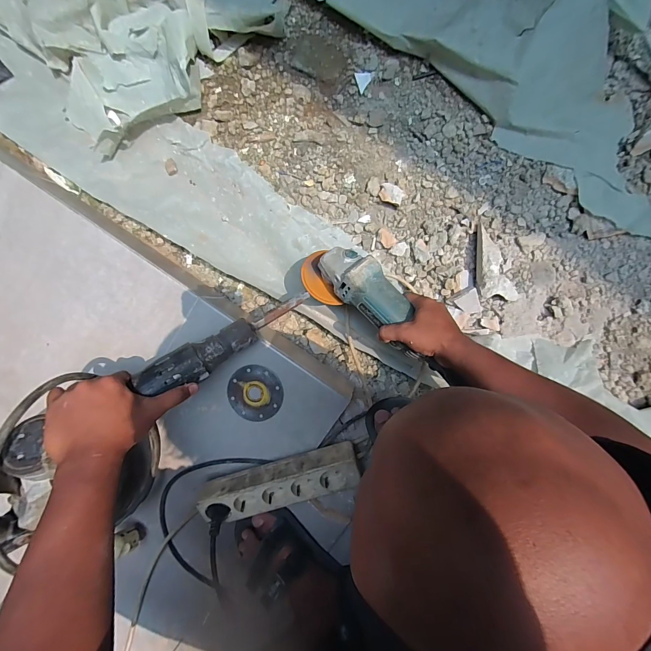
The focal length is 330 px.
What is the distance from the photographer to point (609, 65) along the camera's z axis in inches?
23.33

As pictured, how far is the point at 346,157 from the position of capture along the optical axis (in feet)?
2.124

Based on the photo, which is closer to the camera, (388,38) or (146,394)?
(146,394)

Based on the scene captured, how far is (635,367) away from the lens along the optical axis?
62.1cm

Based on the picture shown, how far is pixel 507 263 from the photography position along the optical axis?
24.73 inches

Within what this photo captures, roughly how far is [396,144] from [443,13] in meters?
0.222

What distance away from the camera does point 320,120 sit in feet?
2.123

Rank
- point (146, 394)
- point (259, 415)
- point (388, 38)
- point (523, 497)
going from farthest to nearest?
1. point (388, 38)
2. point (259, 415)
3. point (146, 394)
4. point (523, 497)

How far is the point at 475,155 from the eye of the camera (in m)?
0.621

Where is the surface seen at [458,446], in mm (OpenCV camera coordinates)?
(58, 53, 143)

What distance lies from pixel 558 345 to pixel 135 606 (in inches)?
35.27

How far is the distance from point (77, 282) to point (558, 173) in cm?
86.7

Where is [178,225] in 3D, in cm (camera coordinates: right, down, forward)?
(-28.7, -19.4, 63.7)

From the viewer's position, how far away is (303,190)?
66.5 centimetres

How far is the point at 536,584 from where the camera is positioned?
108 millimetres

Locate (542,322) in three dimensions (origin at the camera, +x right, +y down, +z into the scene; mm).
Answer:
(412, -5, 622)

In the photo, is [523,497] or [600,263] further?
[600,263]

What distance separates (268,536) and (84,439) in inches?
11.91

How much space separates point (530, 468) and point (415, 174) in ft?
2.042

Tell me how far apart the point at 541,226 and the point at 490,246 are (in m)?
0.110

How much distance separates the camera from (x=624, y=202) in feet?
1.952

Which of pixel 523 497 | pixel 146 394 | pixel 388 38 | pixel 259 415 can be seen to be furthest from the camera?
pixel 388 38

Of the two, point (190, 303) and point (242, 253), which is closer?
point (190, 303)
